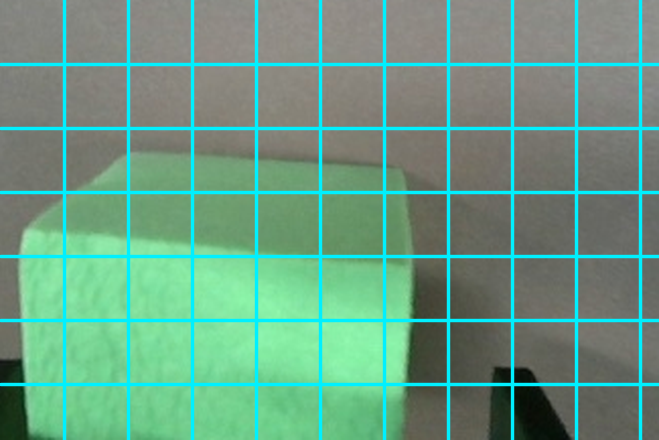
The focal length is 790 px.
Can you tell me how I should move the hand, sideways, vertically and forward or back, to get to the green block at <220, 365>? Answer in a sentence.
To bring the fingertips to the green block at <220, 365>, the gripper must move 0.1 in left, 1.1 in up and 1.9 in back.
